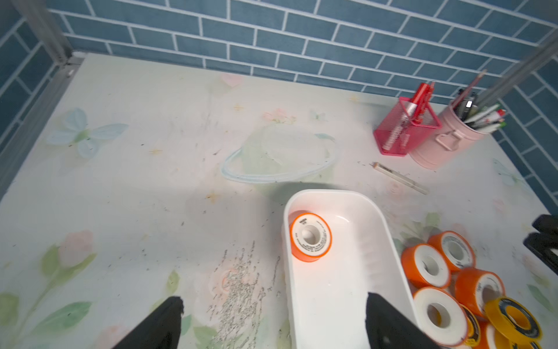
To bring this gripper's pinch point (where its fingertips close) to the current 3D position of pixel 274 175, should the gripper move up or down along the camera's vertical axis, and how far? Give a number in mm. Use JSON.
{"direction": "up", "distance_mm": 69}

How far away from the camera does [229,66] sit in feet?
1.714

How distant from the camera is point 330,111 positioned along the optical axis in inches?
20.05

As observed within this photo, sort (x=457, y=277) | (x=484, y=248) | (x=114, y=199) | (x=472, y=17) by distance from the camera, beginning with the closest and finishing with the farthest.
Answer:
(x=114, y=199) → (x=457, y=277) → (x=484, y=248) → (x=472, y=17)

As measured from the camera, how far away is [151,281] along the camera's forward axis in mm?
270

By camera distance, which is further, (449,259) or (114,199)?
(449,259)

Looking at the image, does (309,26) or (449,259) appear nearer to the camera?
(449,259)

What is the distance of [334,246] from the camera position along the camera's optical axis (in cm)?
34.0

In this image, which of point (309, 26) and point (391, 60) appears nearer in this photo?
point (309, 26)

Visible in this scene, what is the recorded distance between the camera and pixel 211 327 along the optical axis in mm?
259

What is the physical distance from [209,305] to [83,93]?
1.501ft

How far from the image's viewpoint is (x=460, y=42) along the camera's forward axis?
51.2cm

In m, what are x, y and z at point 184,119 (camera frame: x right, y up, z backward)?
(-0.186, 0.130, -0.409)

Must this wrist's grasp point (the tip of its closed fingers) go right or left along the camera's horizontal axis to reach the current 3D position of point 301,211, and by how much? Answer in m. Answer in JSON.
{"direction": "right", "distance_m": 0.048}

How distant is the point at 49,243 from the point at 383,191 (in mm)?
571

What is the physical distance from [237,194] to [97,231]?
0.209 metres

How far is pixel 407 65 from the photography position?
54.8 centimetres

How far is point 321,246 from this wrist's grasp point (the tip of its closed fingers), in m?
0.228

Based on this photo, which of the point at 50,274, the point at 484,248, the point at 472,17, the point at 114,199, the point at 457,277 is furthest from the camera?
the point at 472,17

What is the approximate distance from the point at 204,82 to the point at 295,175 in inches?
12.12

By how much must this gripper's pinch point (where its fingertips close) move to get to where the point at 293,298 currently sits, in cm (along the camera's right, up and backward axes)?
(2.5, -7.5, -13.9)

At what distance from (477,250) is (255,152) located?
0.497 m

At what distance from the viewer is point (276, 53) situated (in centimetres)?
50.1

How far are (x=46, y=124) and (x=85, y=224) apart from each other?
0.697 ft

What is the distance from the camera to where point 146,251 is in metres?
0.286

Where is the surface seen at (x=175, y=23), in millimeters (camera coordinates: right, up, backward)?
(-219, 343, -442)

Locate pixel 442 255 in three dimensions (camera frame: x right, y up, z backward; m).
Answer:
(0.311, -0.119, -0.357)
